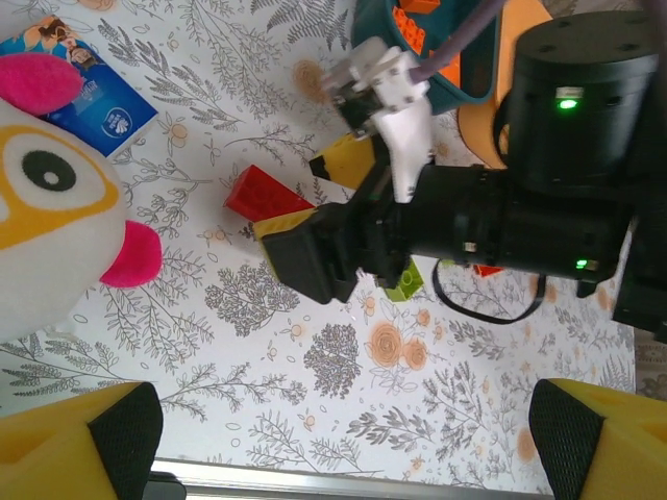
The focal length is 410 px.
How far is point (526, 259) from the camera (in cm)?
21.1
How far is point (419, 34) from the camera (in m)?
0.436
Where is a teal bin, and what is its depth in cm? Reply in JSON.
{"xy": [373, 20], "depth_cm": 37.1}
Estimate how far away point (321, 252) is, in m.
0.228
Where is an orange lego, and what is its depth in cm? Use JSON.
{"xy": [415, 33], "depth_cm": 43.5}
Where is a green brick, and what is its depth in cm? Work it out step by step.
Location: (411, 283)
Edge pixels: (392, 301), (417, 271)
Size in the image = sqrt((417 - 392)**2 + (301 - 271)**2) = 39 px
Real size ~ 3.8 cm
Depth = focal length * real size / size in the image = 410 * 3.8 / 39 = 39.9 cm
